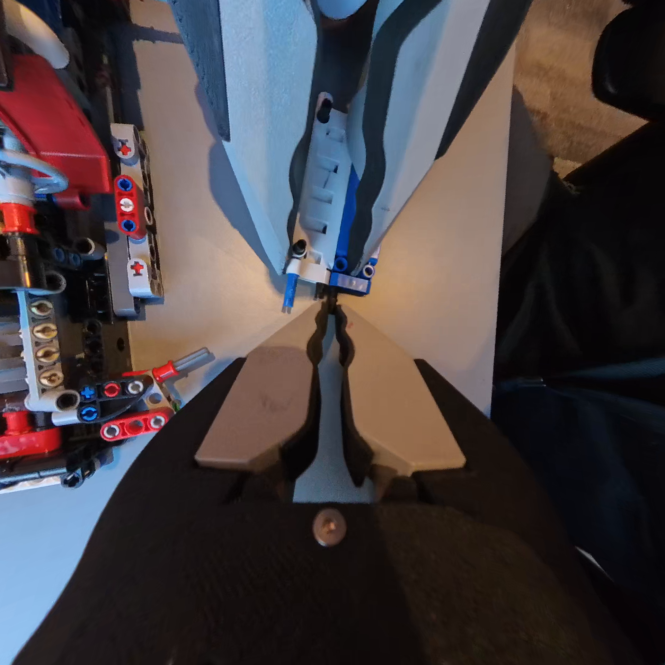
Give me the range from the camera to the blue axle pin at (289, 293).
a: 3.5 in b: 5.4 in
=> b
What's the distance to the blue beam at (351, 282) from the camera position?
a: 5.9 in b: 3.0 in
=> a
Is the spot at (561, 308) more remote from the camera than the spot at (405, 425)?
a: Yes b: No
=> a
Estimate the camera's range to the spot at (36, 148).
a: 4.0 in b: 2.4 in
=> a
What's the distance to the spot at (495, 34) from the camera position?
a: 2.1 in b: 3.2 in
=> b
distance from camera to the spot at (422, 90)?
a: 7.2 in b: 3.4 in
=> b
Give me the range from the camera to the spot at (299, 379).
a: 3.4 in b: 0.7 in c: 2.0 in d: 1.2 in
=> a
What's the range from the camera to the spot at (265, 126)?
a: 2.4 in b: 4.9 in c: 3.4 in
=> c
